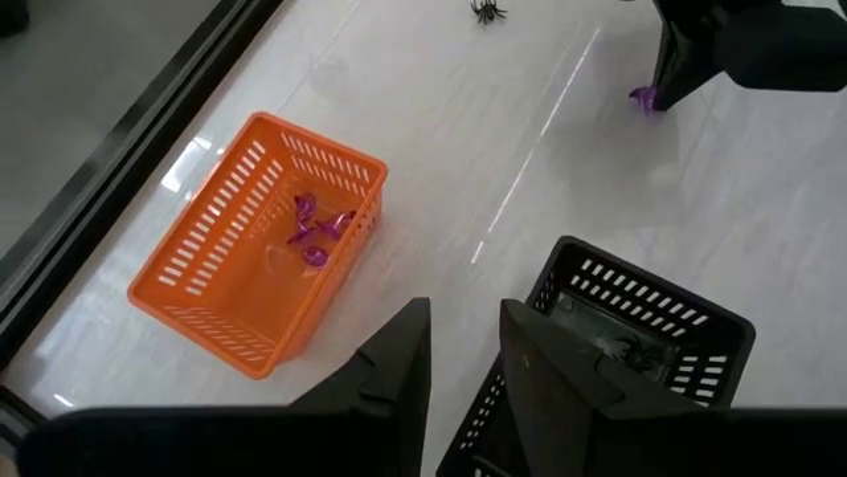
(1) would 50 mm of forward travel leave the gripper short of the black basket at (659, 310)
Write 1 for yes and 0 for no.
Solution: 1
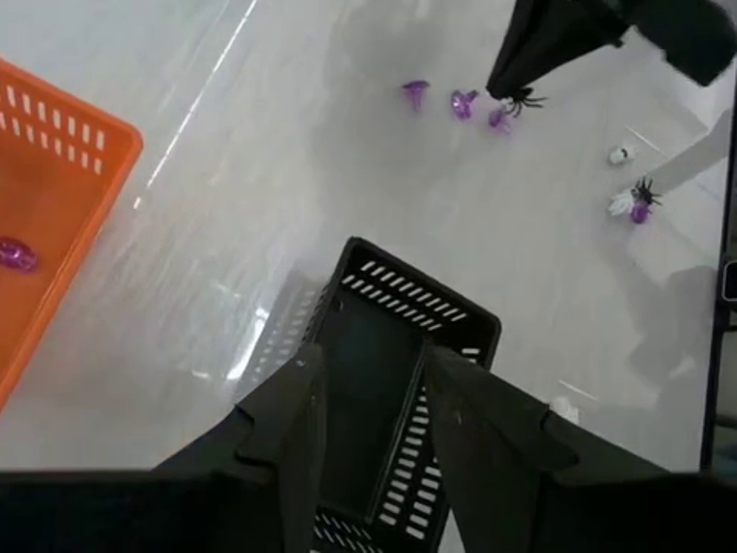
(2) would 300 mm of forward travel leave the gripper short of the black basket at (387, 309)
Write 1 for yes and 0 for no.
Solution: 0
